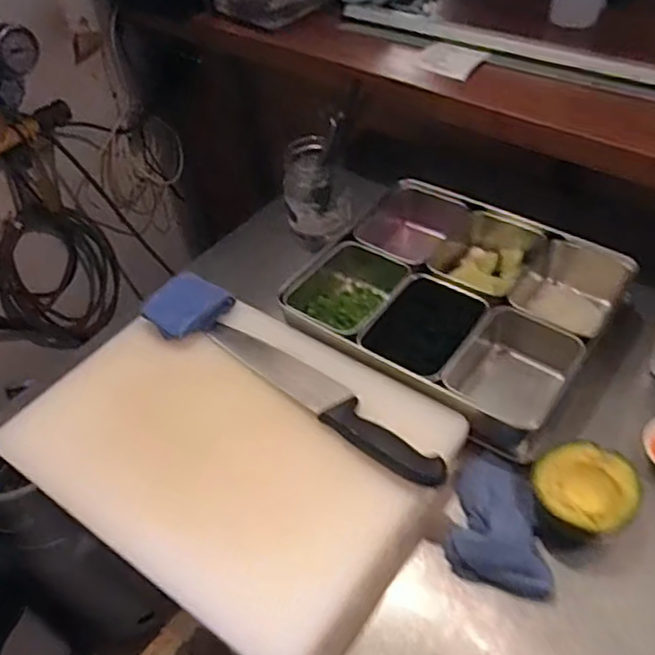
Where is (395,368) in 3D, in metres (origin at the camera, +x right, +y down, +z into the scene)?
(0.070, 0.044, 0.640)

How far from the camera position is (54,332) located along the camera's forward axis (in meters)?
1.282

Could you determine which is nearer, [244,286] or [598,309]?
[598,309]

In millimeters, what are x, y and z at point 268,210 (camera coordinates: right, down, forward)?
(-84, -166, 913)

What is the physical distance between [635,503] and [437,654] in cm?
21.7

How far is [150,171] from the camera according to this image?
4.224 feet

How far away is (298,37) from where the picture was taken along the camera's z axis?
1.000 metres

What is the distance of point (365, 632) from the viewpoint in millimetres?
521

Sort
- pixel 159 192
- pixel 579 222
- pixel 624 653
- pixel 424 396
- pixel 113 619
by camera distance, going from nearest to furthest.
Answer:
pixel 624 653 → pixel 424 396 → pixel 579 222 → pixel 113 619 → pixel 159 192

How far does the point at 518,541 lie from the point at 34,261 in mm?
1013

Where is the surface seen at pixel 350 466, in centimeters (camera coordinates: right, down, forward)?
(2.2, 13.2, 57.8)

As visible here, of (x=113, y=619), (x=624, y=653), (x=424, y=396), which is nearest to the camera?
(x=624, y=653)

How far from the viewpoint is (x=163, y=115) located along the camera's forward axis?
125.5 centimetres

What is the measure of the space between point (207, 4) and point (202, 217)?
570 millimetres

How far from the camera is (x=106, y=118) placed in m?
1.188

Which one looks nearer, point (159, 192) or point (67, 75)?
point (67, 75)

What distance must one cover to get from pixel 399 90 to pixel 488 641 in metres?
0.794

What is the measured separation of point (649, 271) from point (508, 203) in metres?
0.255

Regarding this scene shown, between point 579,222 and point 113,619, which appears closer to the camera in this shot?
point 579,222

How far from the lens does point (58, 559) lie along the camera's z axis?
1.089 meters

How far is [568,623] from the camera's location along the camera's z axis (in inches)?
20.38

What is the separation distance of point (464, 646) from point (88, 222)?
1.028 m

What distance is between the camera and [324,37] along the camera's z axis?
98.5 centimetres
